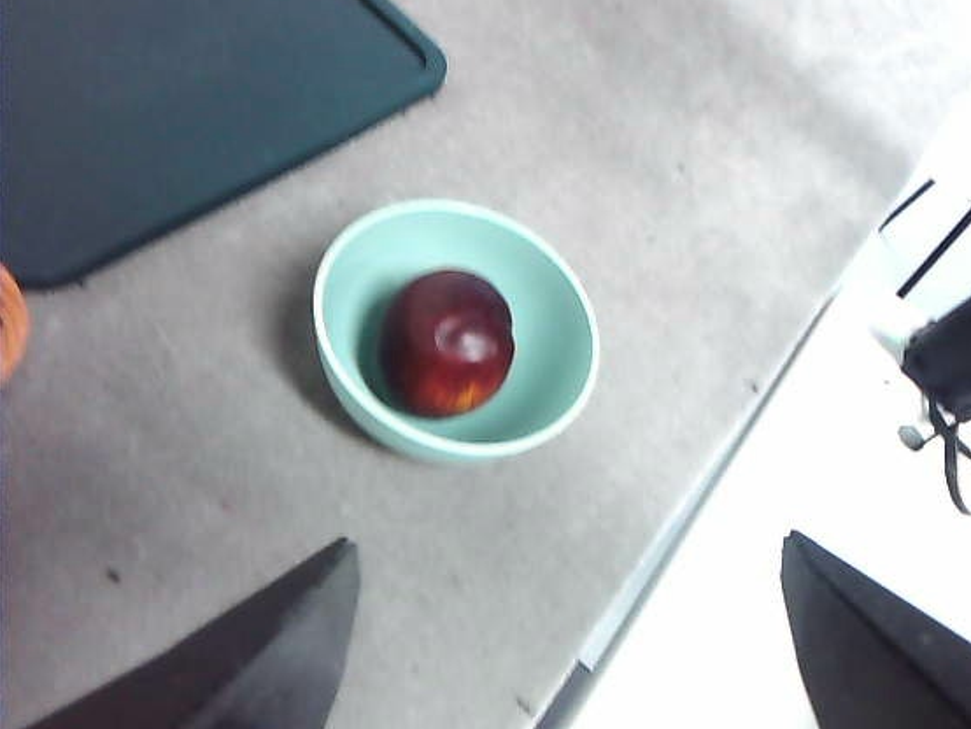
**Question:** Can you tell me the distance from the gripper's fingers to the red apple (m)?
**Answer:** Something like 0.210 m.

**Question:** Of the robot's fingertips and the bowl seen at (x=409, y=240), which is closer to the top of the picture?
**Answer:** The bowl seen at (x=409, y=240) is nearer the top of the picture than the robot's fingertips.

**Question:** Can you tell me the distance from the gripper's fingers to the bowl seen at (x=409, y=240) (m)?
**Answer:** Something like 0.264 m.

